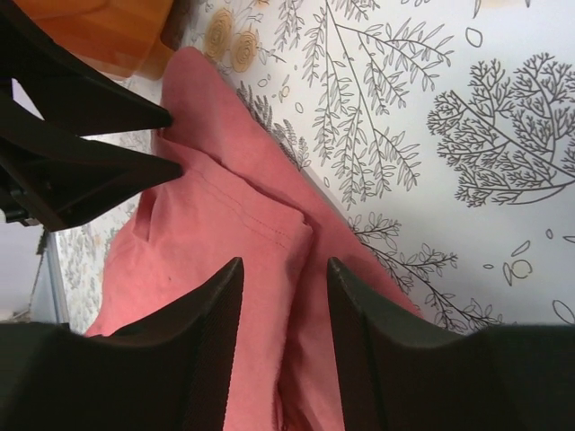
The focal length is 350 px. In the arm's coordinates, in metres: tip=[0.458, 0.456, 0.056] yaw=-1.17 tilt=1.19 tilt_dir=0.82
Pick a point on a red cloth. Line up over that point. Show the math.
Red cloth: pixel (243, 202)
Going straight down, the gripper lands at: (320, 265)
Offset right in the picture ≈ -0.046 m
Offset up in the picture ≈ 0.035 m
Picture right, in the arm's axes = (cos(yaw), sin(yaw)) = (cos(-1.17), sin(-1.17)) = (0.390, -0.921)
Picture up, in the arm's axes = (-sin(yaw), cos(yaw)) = (0.921, 0.390)
Move = offset right × picture right + offset up × picture up = -0.046 × (0.390, -0.921) + 0.035 × (0.921, 0.390) = (0.014, 0.056) m
New position = tip + move = (0.458, 0.456) + (0.014, 0.056) = (0.472, 0.512) m
Length of the move = √(0.014² + 0.056²) = 0.058 m
Already lined up (within 0.02 m)? 0.058 ≥ 0.02, so no
